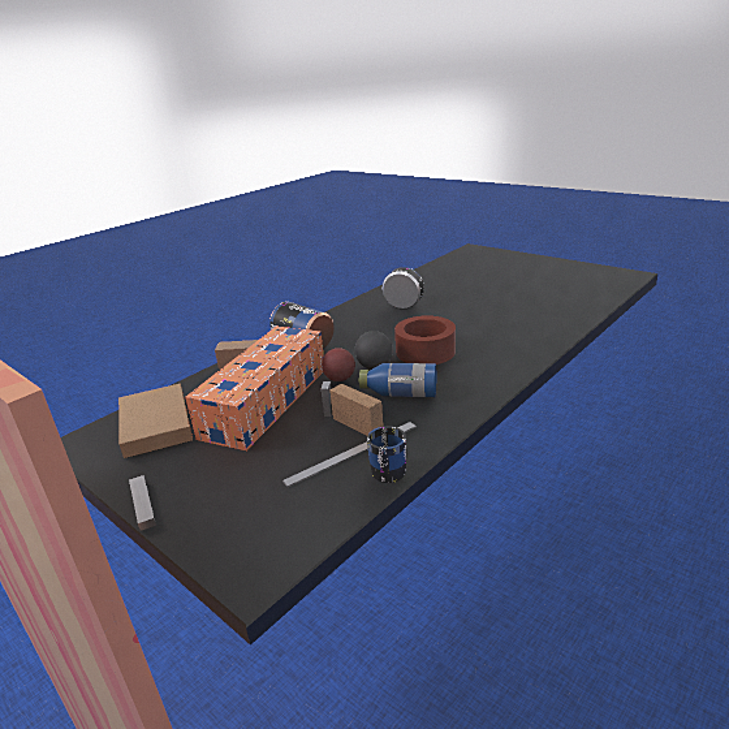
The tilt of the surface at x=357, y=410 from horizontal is 89 deg.
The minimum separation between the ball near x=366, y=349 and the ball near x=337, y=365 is 0.9 cm.
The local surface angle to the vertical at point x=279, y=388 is 0 deg.
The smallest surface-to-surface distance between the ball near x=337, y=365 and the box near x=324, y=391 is 6.5 cm.
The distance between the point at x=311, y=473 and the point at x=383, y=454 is 11.0 cm.
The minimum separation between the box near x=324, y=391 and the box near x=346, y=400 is 0.8 cm.
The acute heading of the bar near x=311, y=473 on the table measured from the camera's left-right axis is 34 deg.
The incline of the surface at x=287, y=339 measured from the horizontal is 0 deg.
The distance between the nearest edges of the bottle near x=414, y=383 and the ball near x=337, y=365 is 2.6 cm.
